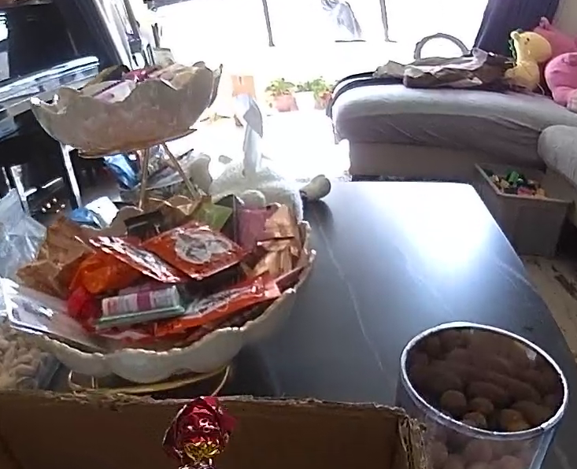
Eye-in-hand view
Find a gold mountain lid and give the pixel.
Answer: Not found
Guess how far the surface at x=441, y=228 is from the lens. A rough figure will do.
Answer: Approximately 72 cm
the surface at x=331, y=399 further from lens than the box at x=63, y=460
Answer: Yep
